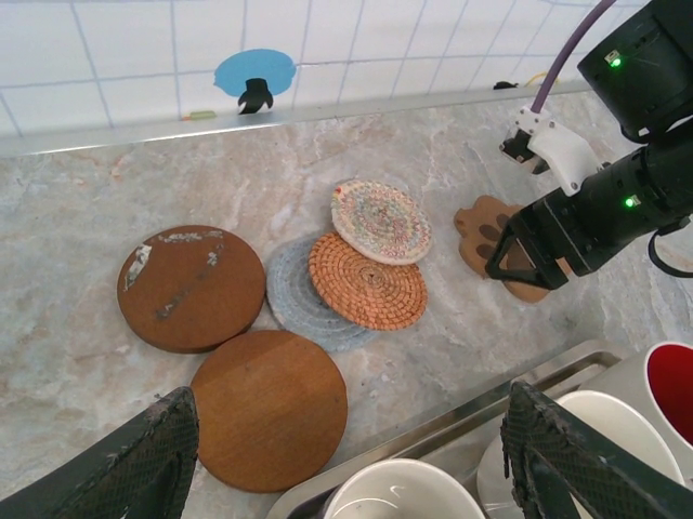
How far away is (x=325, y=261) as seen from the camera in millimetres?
350

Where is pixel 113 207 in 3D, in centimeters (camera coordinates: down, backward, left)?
(-4.7, -36.2, 19.9)

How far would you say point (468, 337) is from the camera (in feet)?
1.197

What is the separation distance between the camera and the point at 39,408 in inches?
10.56

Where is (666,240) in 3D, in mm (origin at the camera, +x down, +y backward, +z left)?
(-25, -495, -379)

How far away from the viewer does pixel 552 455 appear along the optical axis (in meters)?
0.074

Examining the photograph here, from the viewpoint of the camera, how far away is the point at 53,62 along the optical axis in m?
0.368

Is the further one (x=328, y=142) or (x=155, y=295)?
(x=328, y=142)

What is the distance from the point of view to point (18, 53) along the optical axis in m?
0.352

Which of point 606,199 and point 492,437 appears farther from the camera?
point 492,437

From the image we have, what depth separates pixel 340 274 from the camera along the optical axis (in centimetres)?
34.7

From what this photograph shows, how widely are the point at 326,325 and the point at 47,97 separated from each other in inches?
13.20

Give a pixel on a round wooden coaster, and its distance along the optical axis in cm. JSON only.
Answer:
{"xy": [267, 406], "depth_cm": 28.8}

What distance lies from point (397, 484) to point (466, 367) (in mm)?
142

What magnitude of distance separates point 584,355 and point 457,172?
0.231 metres

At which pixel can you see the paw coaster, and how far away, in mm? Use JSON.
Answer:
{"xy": [476, 225], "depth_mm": 434}

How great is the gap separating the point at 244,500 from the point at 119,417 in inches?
3.83

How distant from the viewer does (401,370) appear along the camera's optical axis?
0.335m

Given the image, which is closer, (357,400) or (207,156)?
(357,400)
